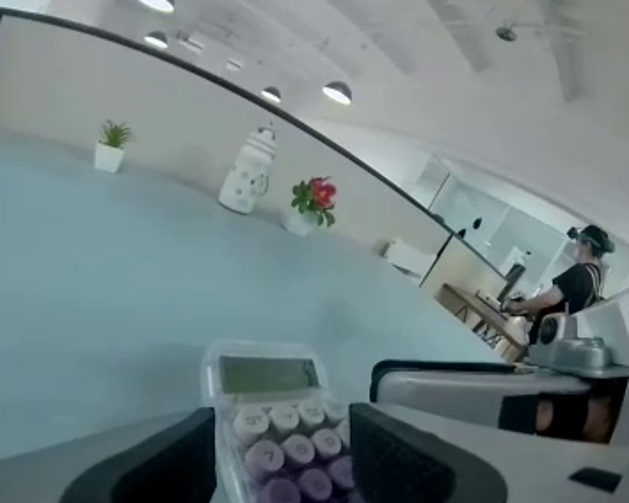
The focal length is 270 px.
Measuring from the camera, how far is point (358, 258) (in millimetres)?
759

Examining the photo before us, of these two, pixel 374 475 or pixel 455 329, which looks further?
pixel 455 329

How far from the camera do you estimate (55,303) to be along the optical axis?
0.436 ft

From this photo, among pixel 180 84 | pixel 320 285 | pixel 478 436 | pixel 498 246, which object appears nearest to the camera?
pixel 478 436

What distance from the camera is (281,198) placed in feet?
2.420

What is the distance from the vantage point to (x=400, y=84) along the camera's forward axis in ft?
14.932

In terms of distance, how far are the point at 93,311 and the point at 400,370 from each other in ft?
0.654

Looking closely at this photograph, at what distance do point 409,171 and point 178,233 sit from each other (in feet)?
15.862

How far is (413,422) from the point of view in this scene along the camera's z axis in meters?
0.070

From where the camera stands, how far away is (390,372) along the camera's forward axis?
0.116 meters

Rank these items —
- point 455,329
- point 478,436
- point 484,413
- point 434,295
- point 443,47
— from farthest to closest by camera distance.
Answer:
point 443,47, point 434,295, point 455,329, point 484,413, point 478,436

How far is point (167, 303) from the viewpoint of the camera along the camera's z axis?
0.202m

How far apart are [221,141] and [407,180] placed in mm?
4537

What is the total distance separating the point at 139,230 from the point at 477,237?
542.1cm

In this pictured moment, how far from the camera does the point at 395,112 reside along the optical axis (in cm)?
457.8

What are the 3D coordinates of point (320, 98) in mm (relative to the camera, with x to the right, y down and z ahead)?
(213, -3660, 6056)

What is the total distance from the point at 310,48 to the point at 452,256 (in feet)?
17.096

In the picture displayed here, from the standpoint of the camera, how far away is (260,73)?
5.551 meters

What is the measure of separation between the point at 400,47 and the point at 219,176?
4794mm

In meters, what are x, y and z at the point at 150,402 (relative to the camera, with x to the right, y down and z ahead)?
(-0.091, 0.084, 0.119)

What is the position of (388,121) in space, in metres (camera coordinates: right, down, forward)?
(1.369, -2.363, 4.685)

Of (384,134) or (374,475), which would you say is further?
(384,134)

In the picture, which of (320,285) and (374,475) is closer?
(374,475)
